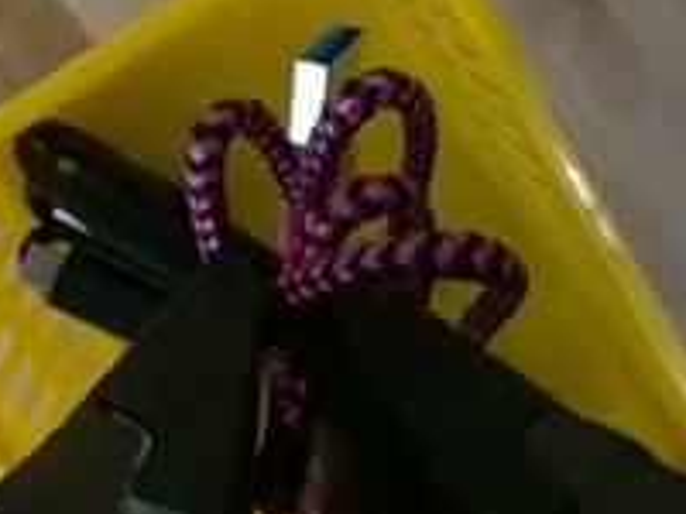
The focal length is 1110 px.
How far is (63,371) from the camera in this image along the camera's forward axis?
214 millimetres

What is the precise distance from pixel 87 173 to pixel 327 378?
0.120m

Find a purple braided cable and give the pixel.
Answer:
[361,197]

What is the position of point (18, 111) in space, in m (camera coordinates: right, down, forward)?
(-0.051, -0.023, 0.169)

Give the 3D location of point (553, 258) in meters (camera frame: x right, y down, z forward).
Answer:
(0.041, 0.000, 0.228)

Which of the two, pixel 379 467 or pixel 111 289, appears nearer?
pixel 379 467

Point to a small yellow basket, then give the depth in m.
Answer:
(560, 166), 0.179 m

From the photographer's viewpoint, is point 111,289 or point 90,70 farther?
point 111,289

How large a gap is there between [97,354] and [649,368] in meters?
0.104

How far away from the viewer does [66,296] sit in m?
0.203

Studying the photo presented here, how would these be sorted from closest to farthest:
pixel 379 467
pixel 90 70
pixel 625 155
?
pixel 379 467
pixel 90 70
pixel 625 155

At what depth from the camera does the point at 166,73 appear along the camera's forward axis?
0.715 ft

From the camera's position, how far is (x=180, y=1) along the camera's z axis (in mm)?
166

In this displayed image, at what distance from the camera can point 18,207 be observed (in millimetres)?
210

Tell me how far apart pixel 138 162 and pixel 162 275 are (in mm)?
36

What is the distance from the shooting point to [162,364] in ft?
0.265

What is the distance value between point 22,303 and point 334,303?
0.128m

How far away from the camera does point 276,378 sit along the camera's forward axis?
0.097 m

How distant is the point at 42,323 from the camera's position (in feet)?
0.694
